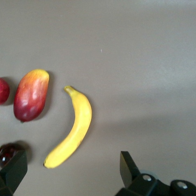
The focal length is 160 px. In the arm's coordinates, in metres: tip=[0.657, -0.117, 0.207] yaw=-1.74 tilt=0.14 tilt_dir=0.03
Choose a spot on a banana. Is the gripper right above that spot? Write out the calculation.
Banana: at (74, 127)
Where the gripper would land: (81, 132)
Offset right in the picture ≈ -0.015 m
Offset up in the picture ≈ 0.012 m
Picture right, in the arm's axes = (cos(yaw), sin(yaw)) = (cos(-1.74), sin(-1.74)) = (-0.168, -0.986)
Picture up, in the arm's axes = (-sin(yaw), cos(yaw)) = (0.986, -0.168)
Move = offset right · picture right + offset up · picture up = -0.015 · (-0.168, -0.986) + 0.012 · (0.986, -0.168) = (0.014, 0.013) m
New position = tip + move = (0.657, -0.117) + (0.014, 0.013) = (0.671, -0.104) m
Distance to move = √(0.014² + 0.013²) = 0.019 m
Lined up (within 0.02 m)? 0.019 < 0.02, so yes
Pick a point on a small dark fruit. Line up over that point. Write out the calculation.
Small dark fruit: at (7, 153)
Where the gripper would land: (81, 132)
Offset right in the picture ≈ -0.155 m
Offset up in the picture ≈ -0.041 m
Picture right, in the arm's axes = (cos(yaw), sin(yaw)) = (cos(-1.74), sin(-1.74)) = (-0.168, -0.986)
Picture up, in the arm's axes = (-sin(yaw), cos(yaw)) = (0.986, -0.168)
Move = offset right · picture right + offset up · picture up = -0.155 · (-0.168, -0.986) + (-0.041) · (0.986, -0.168) = (-0.014, 0.160) m
New position = tip + move = (0.657, -0.117) + (-0.014, 0.160) = (0.643, 0.043) m
Distance to move = √((-0.014)² + 0.160²) = 0.161 m
Lined up before the move (within 0.02 m)? 0.161 ≥ 0.02, so no
